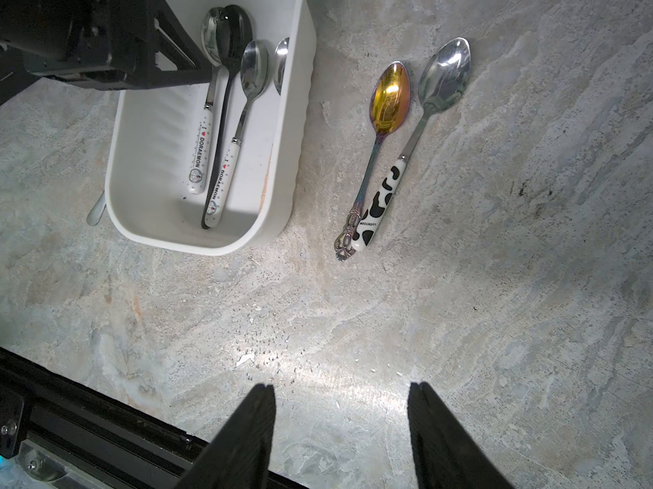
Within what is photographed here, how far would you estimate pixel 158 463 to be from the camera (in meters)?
0.287

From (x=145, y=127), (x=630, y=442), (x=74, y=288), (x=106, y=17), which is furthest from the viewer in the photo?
(x=74, y=288)

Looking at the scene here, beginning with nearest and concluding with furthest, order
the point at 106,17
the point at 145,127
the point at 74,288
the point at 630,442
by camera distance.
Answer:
the point at 106,17, the point at 630,442, the point at 145,127, the point at 74,288

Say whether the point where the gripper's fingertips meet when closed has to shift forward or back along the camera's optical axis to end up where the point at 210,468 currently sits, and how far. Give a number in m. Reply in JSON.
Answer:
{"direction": "back", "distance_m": 0.033}

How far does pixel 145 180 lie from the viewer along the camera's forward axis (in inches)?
10.67

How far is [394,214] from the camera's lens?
0.238 m

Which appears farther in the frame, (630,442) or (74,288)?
(74,288)

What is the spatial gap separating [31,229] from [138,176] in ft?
0.710

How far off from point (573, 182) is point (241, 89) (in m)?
0.305

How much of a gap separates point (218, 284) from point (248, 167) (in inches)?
4.51

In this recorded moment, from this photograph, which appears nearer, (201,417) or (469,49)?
(469,49)

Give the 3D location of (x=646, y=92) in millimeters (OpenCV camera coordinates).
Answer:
(236, -105, 195)

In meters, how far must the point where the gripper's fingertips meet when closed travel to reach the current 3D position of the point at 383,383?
0.158

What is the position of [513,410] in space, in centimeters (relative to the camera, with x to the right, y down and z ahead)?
(14.2, 11.8, 20.6)

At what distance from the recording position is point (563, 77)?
21.0 cm

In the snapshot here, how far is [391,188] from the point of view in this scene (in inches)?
9.04

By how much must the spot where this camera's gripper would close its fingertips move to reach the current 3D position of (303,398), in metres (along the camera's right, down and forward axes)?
(-0.023, 0.082, 0.157)

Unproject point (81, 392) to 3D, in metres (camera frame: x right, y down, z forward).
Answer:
(-0.280, 0.157, 0.320)

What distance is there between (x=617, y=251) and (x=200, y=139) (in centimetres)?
36.9

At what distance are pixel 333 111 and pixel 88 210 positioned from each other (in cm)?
30.8

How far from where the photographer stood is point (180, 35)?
8.07 inches

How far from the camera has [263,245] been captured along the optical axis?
0.270 meters

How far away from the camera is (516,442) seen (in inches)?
8.07

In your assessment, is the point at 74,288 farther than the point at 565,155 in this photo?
Yes

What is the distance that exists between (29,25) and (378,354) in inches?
11.65

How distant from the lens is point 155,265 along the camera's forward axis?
30.3 cm

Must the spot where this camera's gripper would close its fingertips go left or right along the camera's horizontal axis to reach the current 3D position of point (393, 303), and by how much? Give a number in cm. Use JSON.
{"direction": "right", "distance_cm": 5.5}
